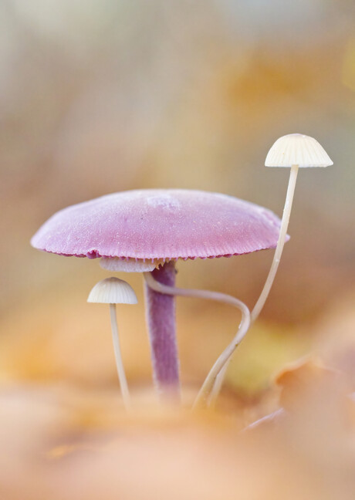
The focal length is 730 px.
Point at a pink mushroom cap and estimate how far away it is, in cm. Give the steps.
Position in the image: (158, 226)
Edge pixels: (38, 231), (278, 224)
Apparent size = sqrt((278 - 38)**2 + (231 - 224)**2) = 240 px
Physical size ~ 3.8 cm
Depth = focal length * physical size / apparent size = 730 * 3.8 / 240 = 11.6 cm
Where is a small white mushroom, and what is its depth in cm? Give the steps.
Position in the image: (113, 298)
Edge pixels: (110, 278), (127, 409)
Apparent size = sqrt((127 - 110)**2 + (409 - 278)**2) = 132 px
Physical size ~ 2.2 cm
Depth = focal length * physical size / apparent size = 730 * 2.2 / 132 = 12.2 cm
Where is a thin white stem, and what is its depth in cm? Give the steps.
Position in the image: (269, 276)
Edge pixels: (211, 403), (297, 165)
Apparent size = sqrt((297 - 211)**2 + (403 - 165)**2) = 253 px
Physical size ~ 4.2 cm
Depth = focal length * physical size / apparent size = 730 * 4.2 / 253 = 12.1 cm
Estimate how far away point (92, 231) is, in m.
0.113
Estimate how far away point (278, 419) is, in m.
0.106
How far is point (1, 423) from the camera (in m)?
0.103
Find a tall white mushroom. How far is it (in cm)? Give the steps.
Position in the image: (291, 159)
Edge pixels: (212, 402), (305, 136)
Apparent size = sqrt((305 - 212)**2 + (402 - 136)**2) = 282 px
Physical size ~ 4.3 cm
Depth = focal length * physical size / apparent size = 730 * 4.3 / 282 = 11.1 cm
